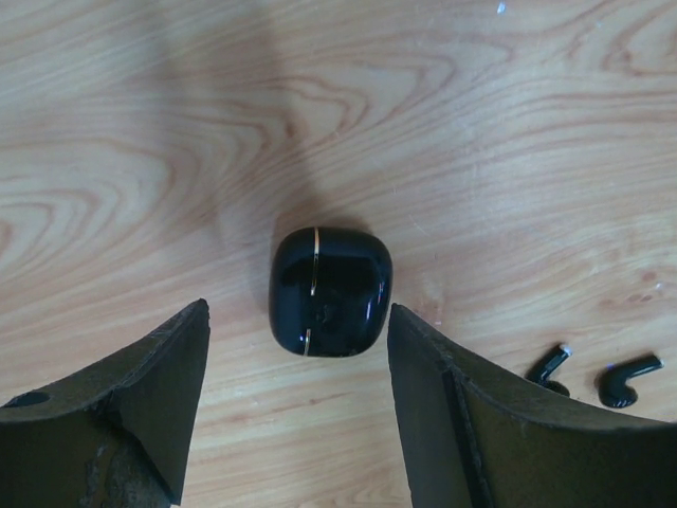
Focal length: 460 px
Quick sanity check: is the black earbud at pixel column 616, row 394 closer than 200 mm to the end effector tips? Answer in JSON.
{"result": true}

